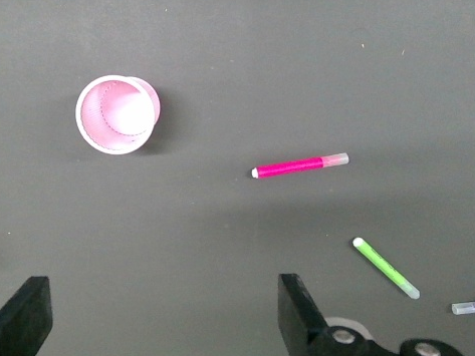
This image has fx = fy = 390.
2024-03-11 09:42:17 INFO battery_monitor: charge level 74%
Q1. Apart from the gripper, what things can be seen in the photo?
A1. A pink cup, a pink pen, a green pen, and a whitish object cut off at the right edge.

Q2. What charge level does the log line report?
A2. 74%

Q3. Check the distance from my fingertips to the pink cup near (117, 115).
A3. Roughly 0.399 meters

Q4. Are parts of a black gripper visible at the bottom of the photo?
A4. Yes, black gripper parts are visible along the bottom edge.

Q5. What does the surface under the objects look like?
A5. It is a plain, flat grey surface with a few tiny specks on it.

